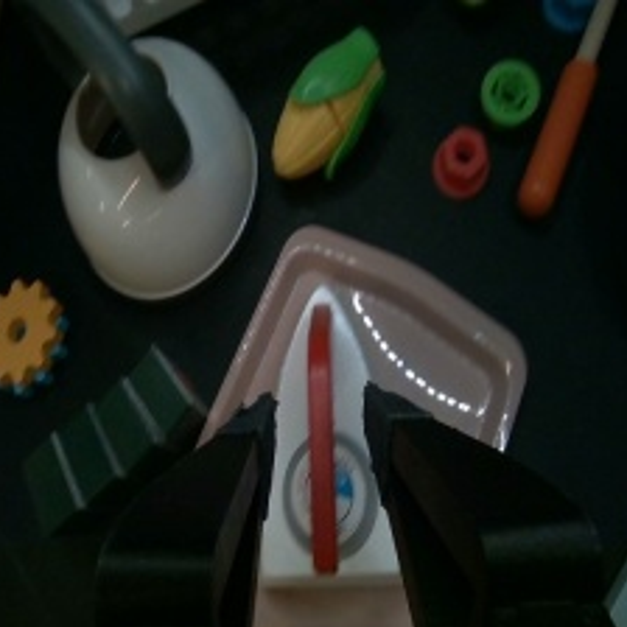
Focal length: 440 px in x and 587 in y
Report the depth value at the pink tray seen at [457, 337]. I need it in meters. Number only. 0.245
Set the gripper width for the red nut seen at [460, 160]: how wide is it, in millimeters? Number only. 32
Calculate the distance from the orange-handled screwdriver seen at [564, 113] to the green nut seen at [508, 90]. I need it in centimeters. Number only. 3.4
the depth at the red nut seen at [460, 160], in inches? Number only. 10.7
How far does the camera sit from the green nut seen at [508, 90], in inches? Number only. 10.6
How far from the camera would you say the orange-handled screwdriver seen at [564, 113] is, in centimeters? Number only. 25.7
